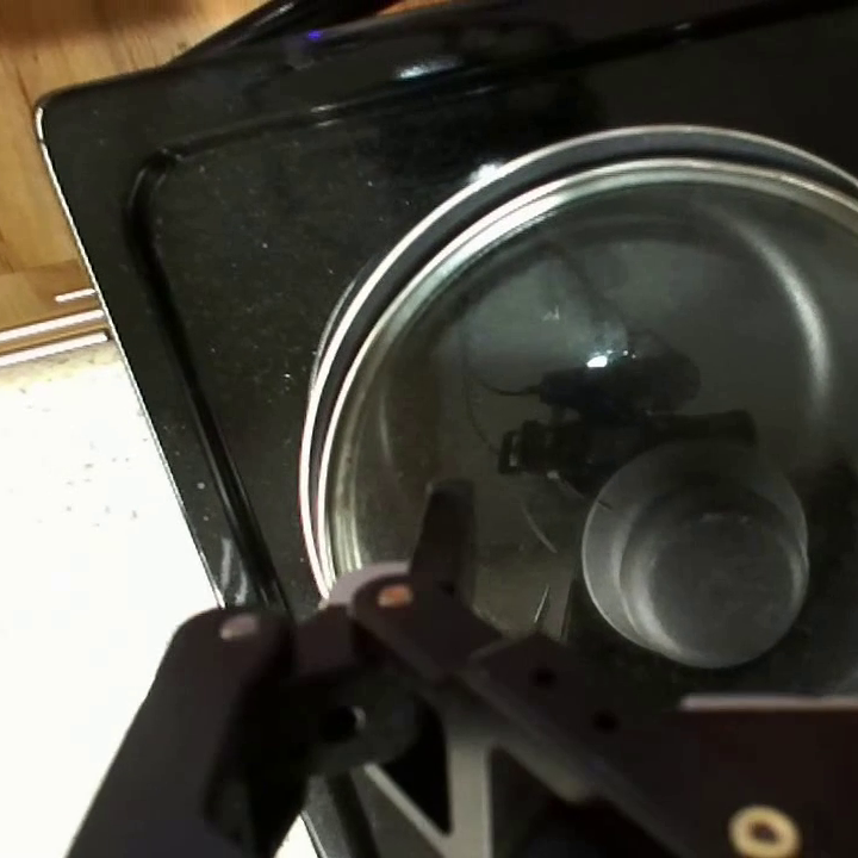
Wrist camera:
Does the round knob measure under 40 mm across? (Y/N)
Answer:
N
which direction does the round knob have to move sideways to be centered in the pic?
Answer:
left
